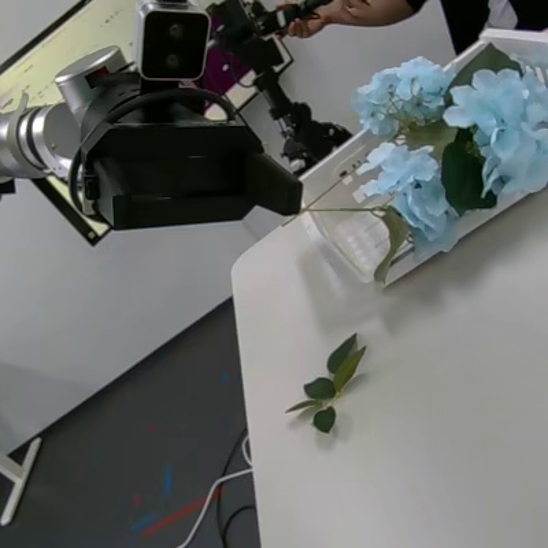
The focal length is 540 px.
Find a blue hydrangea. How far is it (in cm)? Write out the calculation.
Position in the image: (418, 89)
Edges: (358, 114), (452, 80)
Size in pixels = √((452 − 358)² + (114 − 80)²) = 100 px
Physical size ≈ 13.7 cm
Depth = focal length × physical size / size in pixels = 540 × 13.7 / 100 = 74.0 cm
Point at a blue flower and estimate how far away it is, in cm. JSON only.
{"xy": [417, 187], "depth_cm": 61.9}
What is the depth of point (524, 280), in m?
0.559
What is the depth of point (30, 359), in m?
3.001
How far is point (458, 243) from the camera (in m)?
0.675
